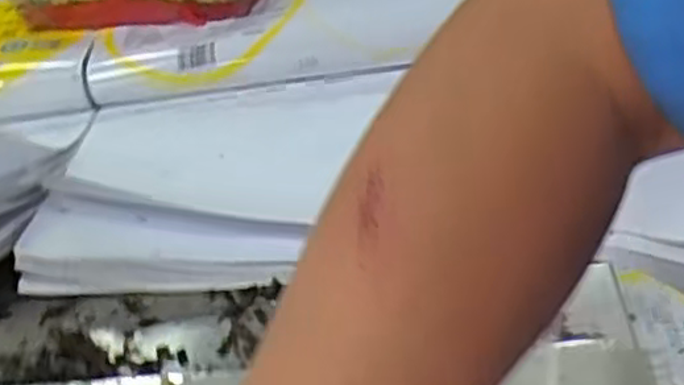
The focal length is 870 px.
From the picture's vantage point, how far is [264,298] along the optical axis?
500mm

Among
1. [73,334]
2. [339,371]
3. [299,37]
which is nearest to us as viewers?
[339,371]

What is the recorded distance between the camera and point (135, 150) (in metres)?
0.667

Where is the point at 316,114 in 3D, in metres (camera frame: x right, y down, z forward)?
(-0.018, -0.059, 0.651)

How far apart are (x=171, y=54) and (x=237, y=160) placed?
9.3 cm

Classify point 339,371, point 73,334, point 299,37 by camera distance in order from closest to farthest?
point 339,371, point 73,334, point 299,37

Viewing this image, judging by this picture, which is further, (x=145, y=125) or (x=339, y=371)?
(x=145, y=125)

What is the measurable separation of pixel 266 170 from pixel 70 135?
14.7 centimetres

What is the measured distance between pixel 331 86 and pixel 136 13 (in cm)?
18.2

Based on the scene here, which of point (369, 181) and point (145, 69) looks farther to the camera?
point (145, 69)

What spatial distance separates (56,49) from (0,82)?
54mm

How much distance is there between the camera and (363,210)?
0.218 meters

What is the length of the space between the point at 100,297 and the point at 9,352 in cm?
5.8

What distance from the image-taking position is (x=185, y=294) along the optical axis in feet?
1.694

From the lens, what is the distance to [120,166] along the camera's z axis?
0.668 meters

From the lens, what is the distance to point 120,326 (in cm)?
51.1

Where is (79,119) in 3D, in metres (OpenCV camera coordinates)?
(-0.196, -0.055, 0.664)

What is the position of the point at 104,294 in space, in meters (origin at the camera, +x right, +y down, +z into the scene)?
(-0.139, 0.060, 0.522)

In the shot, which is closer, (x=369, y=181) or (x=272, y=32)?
(x=369, y=181)

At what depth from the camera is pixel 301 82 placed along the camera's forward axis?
0.651 metres

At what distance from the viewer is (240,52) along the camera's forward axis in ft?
2.128

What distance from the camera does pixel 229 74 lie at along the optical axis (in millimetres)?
648

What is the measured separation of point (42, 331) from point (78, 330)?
23 mm
